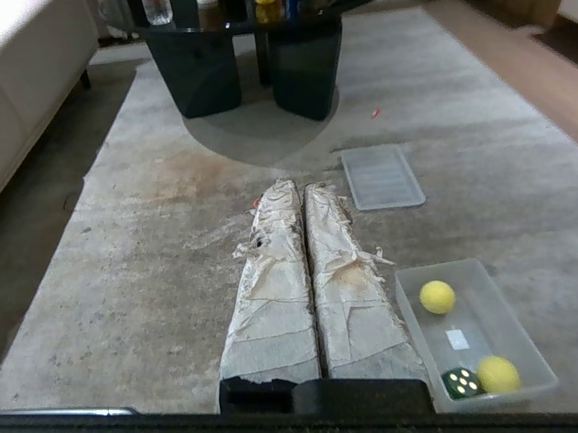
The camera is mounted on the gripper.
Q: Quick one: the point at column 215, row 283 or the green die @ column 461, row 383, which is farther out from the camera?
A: point at column 215, row 283
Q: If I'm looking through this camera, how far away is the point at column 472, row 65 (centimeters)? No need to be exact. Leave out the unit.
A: 167
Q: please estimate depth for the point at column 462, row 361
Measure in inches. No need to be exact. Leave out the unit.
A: 30
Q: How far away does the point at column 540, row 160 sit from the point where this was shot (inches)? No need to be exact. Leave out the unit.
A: 46
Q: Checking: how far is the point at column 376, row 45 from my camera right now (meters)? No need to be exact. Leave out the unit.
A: 1.91
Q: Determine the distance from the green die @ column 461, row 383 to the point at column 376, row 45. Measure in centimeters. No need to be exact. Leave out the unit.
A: 167
